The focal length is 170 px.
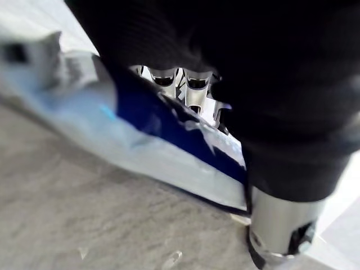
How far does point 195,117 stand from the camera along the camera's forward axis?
0.077 m

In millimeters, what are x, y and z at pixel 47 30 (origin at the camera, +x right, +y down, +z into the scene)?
(-46, -37, 57)

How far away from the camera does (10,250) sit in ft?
0.177

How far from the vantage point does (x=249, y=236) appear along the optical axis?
0.275 feet

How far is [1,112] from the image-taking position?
2.40 inches

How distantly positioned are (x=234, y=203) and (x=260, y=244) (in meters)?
0.025

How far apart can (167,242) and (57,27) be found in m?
0.094

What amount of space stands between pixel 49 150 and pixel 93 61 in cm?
3.7

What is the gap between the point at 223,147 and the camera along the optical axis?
77mm

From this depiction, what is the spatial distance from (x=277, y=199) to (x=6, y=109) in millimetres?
104

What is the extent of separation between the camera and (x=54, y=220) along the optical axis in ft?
0.206

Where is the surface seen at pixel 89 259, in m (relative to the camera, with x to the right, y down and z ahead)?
(-0.037, 0.045, 0.065)

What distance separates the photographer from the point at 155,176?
7.0 cm

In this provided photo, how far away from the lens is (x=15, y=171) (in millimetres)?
61

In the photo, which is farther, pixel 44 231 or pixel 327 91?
pixel 44 231

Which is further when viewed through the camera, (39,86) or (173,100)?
(173,100)

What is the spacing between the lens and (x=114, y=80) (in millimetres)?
63

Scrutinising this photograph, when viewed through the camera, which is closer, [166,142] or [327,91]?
[327,91]

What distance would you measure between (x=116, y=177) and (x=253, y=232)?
0.066 meters

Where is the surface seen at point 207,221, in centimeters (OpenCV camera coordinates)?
(1.0, 3.8, 8.0)
